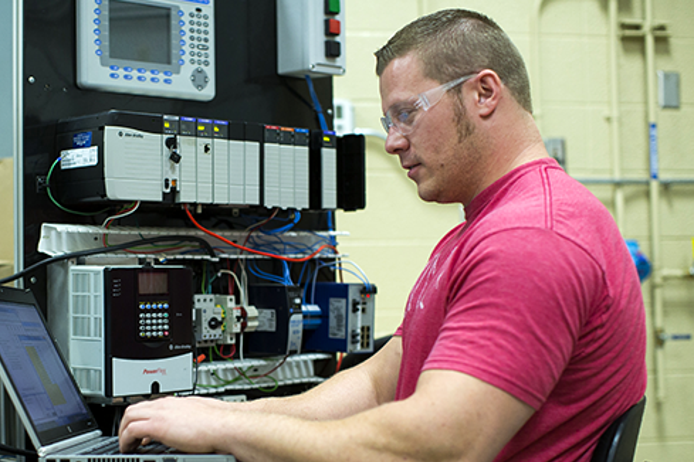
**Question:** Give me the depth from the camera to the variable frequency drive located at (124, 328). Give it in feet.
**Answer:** ~5.0 feet

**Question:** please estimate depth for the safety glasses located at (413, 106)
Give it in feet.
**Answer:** ~4.2 feet

